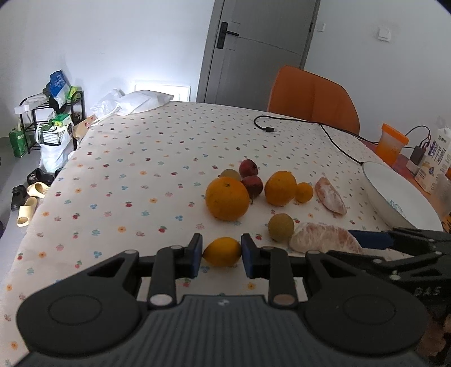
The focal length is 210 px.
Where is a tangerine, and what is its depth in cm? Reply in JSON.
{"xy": [304, 192], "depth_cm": 24.1}
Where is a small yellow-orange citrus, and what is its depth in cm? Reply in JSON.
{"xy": [222, 251], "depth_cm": 14.2}
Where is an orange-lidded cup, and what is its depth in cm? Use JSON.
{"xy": [391, 144], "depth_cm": 45.8}
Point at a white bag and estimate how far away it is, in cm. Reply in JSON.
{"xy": [140, 102], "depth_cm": 37.5}
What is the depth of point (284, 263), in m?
0.088
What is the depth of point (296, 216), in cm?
22.6
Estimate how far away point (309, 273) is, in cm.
8.5
